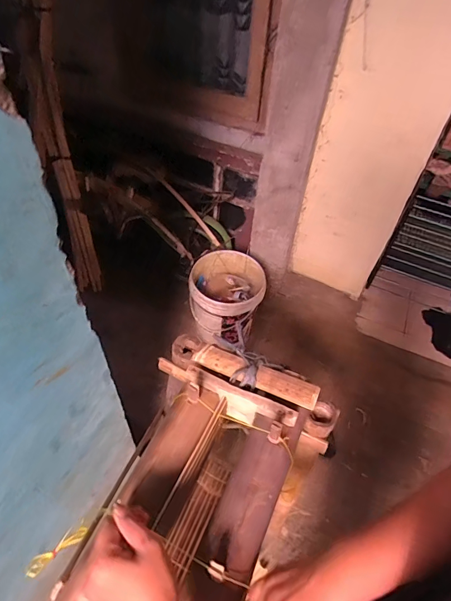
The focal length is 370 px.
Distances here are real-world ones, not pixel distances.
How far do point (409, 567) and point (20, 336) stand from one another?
1.811 feet

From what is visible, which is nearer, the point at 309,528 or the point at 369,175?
the point at 309,528

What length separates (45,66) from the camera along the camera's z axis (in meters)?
1.421

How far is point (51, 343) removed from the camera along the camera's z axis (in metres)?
0.605

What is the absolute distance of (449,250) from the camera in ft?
5.977

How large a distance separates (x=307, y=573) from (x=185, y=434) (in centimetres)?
23.9

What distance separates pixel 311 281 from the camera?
1.959 metres

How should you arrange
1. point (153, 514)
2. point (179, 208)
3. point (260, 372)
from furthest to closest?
point (179, 208)
point (260, 372)
point (153, 514)

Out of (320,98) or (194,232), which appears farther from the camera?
(194,232)

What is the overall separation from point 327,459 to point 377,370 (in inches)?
19.73

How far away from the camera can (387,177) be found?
1.423 meters

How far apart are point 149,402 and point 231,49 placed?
1.615 metres

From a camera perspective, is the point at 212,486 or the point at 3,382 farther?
the point at 212,486

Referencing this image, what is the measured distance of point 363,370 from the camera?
1.725 metres

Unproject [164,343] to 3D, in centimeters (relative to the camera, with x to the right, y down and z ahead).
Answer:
(-32.2, 22.8, 195.6)

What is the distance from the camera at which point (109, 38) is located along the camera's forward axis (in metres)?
1.373

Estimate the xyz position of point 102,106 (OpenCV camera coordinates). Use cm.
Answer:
(-49.8, -78.9, 151.0)

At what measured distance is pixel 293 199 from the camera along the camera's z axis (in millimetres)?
1458

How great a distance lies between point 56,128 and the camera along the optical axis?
61.40 inches

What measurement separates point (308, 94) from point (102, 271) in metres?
1.213

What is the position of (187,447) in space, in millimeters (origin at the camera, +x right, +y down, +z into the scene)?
(-57, 220, 555)

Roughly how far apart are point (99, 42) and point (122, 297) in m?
1.079

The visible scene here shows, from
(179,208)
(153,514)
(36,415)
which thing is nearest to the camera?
(153,514)
